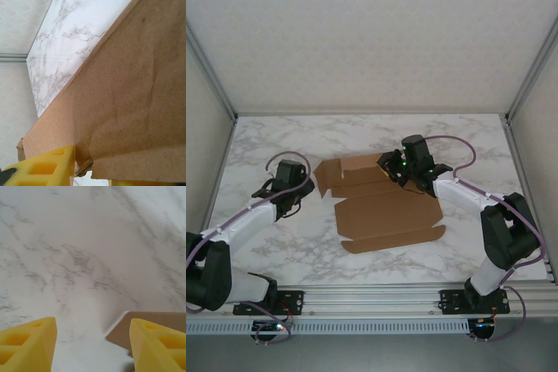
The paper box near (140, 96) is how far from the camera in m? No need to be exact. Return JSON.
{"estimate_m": 0.06}

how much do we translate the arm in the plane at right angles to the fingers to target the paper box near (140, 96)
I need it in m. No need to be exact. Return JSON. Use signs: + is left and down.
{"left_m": -0.02, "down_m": -0.05}

